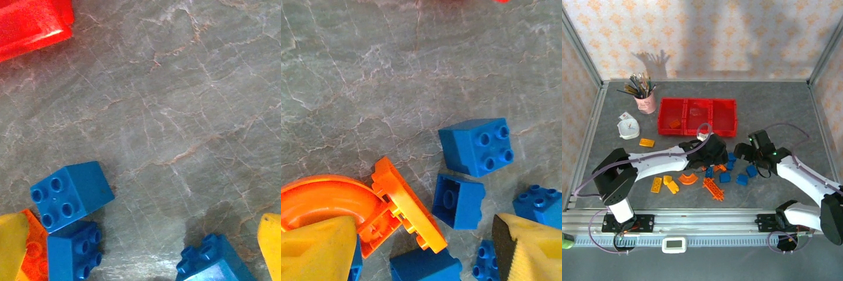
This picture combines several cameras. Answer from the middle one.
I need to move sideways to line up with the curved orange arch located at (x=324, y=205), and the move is 57mm to the left.
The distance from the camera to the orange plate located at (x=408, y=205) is 134mm.
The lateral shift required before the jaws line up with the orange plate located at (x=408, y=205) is 8mm to the left.
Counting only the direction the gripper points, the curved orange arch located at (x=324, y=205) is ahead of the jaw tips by 33mm.
